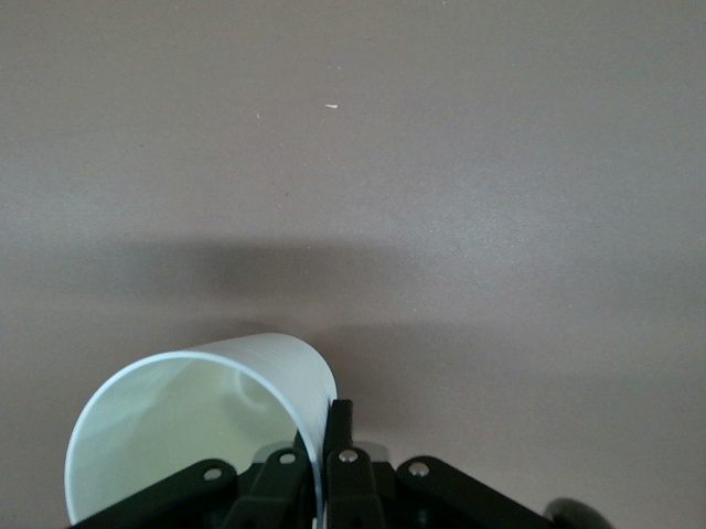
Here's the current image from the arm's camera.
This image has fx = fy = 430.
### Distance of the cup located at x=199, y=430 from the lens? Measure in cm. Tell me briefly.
About 17.9 cm.

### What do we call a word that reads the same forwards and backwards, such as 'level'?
A word that reads the same in both directions is called a palindrome.

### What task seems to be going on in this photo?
Gripping a white cup

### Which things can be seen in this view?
A white cup-like container, black gripper fingers with metal screws, and a greyish-brown surface are in view.

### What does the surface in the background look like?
It is a plain, greyish-brown surface with a slight sheen and a few tiny specks.

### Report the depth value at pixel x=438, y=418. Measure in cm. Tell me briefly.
It's 22.6 cm away.

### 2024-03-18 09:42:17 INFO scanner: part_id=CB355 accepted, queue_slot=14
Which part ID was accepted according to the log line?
CB355

